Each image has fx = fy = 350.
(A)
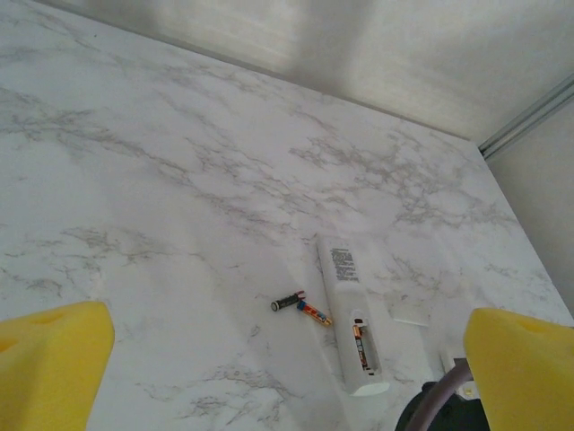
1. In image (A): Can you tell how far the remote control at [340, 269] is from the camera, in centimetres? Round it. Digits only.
42
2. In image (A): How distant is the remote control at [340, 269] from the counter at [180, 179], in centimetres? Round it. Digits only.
22
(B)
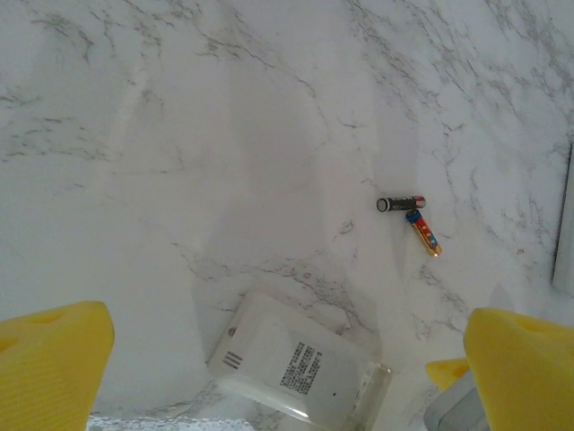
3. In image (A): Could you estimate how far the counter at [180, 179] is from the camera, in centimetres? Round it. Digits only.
41
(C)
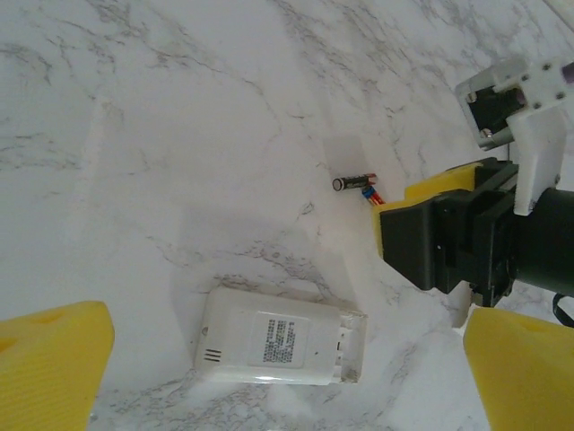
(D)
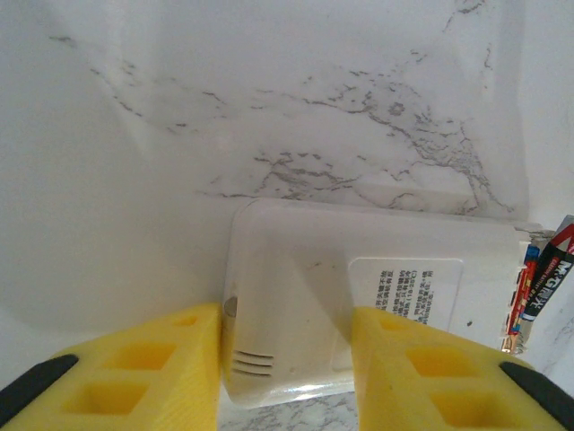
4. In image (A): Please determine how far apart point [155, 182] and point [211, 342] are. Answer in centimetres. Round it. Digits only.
18
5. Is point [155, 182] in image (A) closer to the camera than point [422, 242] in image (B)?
no
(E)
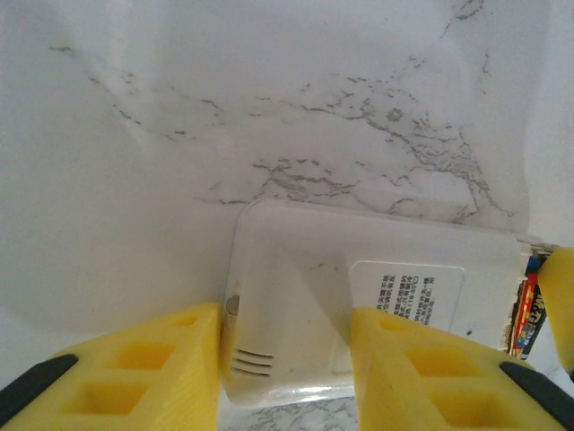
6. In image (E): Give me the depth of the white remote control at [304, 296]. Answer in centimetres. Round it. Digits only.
8
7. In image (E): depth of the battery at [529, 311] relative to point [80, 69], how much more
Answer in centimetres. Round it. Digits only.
6
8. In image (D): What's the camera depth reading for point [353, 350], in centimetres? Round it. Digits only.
9
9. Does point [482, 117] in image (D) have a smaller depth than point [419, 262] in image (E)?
no
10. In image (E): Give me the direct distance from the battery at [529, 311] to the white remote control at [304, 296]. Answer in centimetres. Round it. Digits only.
10
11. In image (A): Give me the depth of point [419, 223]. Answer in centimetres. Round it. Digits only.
58
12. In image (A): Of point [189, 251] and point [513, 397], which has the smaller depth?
point [513, 397]
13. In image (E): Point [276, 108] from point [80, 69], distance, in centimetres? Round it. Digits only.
4
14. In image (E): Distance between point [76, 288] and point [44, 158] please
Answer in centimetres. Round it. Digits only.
3
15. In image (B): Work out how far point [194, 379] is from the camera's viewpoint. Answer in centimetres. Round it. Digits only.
19
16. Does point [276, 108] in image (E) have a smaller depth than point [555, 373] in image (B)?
no
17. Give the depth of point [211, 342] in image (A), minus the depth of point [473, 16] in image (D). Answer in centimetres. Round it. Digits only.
22
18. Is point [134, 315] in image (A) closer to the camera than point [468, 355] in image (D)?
no
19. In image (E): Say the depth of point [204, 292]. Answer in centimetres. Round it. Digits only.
9
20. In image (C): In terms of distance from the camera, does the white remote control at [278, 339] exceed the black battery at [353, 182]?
no
